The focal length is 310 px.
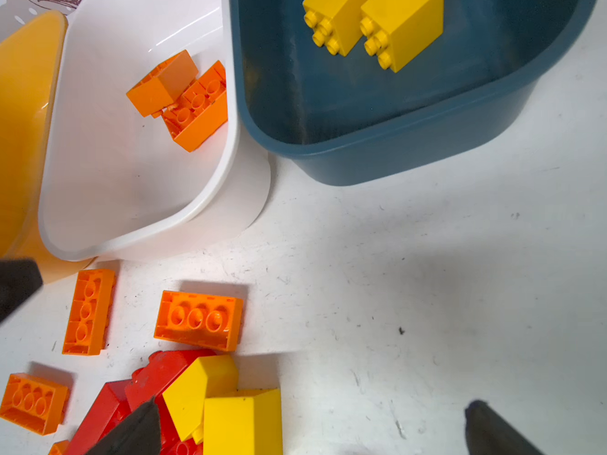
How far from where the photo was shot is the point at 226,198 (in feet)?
0.597

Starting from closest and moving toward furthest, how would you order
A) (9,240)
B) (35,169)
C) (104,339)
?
1. (104,339)
2. (9,240)
3. (35,169)

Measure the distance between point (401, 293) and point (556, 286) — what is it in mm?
74

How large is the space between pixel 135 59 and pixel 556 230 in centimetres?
37.7

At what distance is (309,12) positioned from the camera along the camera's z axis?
0.722 ft

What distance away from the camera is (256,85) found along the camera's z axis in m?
0.187

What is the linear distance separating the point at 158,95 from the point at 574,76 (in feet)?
0.893

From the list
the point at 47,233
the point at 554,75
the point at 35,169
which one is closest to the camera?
the point at 554,75

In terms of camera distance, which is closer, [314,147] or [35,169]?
[314,147]

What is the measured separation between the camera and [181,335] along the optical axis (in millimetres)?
217

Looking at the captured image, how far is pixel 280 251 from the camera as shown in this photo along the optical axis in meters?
0.214

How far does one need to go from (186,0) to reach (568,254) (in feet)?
1.166

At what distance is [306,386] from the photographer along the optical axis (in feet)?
0.595

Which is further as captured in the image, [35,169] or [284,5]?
[35,169]

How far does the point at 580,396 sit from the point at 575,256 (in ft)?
0.200

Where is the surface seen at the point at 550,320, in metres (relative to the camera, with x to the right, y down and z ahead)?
(0.120, 0.042, 0.144)

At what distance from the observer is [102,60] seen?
0.296 m

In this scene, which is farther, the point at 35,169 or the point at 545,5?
the point at 35,169

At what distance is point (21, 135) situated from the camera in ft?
1.221

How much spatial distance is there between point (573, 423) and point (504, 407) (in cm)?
2.7

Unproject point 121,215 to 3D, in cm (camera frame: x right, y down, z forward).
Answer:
(-15.6, -0.9, 27.0)

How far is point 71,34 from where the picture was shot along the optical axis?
27.7 centimetres

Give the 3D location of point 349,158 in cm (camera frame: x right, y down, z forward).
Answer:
(2.3, -3.1, 15.3)
